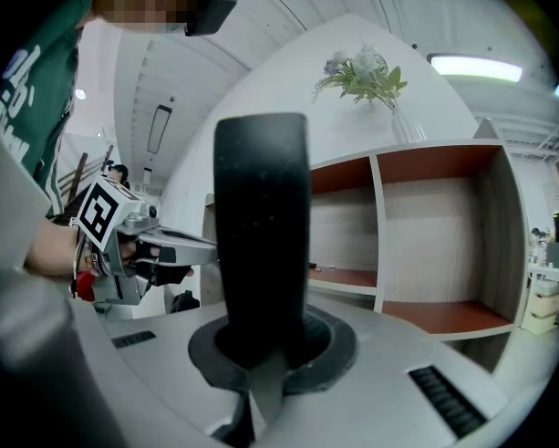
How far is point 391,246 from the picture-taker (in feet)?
0.883

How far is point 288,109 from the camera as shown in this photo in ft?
1.823

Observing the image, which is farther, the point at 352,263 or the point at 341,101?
the point at 341,101

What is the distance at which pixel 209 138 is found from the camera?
4.179 feet

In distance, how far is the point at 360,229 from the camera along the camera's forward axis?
0.326 m

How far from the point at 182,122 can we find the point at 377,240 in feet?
9.946

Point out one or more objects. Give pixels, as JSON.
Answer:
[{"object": "shelf", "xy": [420, 224]}]

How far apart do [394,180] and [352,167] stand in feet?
0.411

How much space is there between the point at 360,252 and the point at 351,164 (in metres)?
0.213

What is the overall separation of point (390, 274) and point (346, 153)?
0.353m

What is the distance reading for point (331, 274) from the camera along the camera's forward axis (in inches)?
11.39

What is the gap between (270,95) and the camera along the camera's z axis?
2.223 ft

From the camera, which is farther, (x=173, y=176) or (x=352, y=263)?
(x=173, y=176)

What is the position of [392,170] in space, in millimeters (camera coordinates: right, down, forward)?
(233, -109, 228)

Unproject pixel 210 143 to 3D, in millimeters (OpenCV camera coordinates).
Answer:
(-715, -831, 1210)

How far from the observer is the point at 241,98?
97.2 cm

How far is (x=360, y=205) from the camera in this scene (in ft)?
1.089

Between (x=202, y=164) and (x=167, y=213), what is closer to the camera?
(x=202, y=164)
